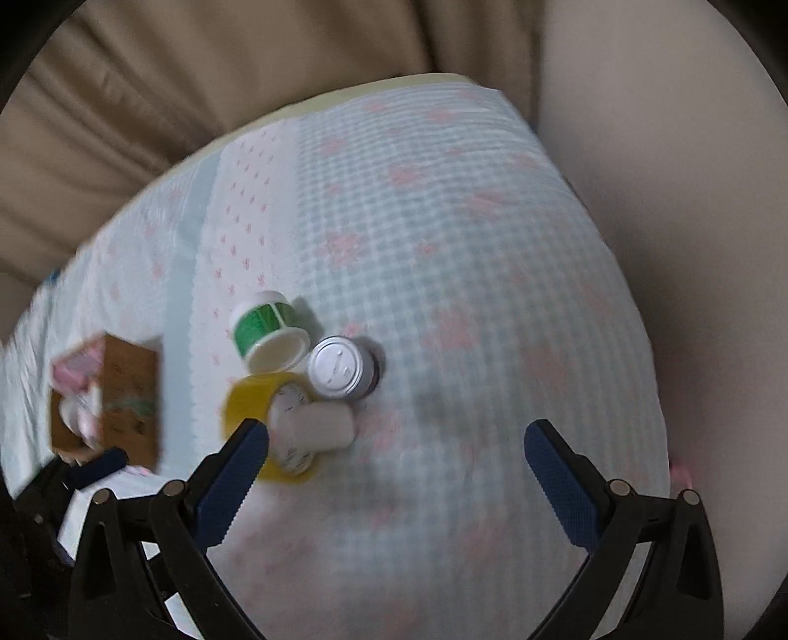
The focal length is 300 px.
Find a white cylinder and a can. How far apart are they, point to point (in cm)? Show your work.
White cylinder: at (320, 429), depth ≈ 23.0 cm
Can: at (340, 367), depth ≈ 24.0 cm
Difference in the image plane ≈ 5.2 cm
Depth difference = 24.0 - 23.0 = 1.0 cm
Straight-line distance = √(difference in the image plane² + depth difference²) = √(5.2² + 1.0²) = 5.3 cm
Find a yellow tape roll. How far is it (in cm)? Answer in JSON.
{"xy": [246, 409], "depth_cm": 19.0}
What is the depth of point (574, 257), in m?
0.267
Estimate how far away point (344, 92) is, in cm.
46.0
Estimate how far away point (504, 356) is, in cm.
24.8
